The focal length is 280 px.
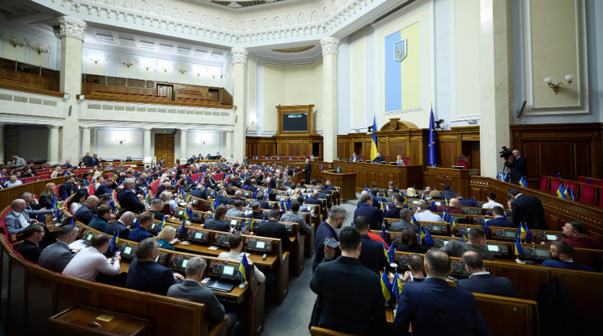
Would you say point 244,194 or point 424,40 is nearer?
point 244,194

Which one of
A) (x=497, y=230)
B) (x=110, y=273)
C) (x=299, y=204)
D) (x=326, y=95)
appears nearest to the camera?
(x=110, y=273)

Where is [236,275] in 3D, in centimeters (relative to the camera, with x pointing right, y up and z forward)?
(-71, -116, 303)

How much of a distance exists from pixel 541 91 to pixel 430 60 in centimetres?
488

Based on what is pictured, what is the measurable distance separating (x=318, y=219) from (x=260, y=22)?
15433 millimetres

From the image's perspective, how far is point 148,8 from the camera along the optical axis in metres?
15.5

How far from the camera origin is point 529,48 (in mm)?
7789

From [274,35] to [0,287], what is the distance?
17.1 metres

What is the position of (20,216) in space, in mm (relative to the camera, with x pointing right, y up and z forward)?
(-4562, -787, 4527)

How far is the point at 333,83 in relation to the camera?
16.0m

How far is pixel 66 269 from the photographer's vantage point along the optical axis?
109 inches

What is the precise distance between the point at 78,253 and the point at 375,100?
45.3ft

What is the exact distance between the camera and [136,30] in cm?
1539

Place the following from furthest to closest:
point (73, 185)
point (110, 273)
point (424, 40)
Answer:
point (424, 40), point (73, 185), point (110, 273)

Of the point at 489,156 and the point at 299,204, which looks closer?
the point at 299,204

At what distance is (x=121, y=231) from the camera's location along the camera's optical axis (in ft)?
13.2

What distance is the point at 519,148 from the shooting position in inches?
311

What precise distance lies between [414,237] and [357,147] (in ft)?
41.2

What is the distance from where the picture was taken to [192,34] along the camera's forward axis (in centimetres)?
1667

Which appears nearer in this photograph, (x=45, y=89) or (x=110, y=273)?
(x=110, y=273)

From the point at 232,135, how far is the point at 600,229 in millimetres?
16728

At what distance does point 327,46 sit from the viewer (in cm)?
1608

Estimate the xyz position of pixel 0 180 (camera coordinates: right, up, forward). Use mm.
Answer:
(-8557, -354, 7926)
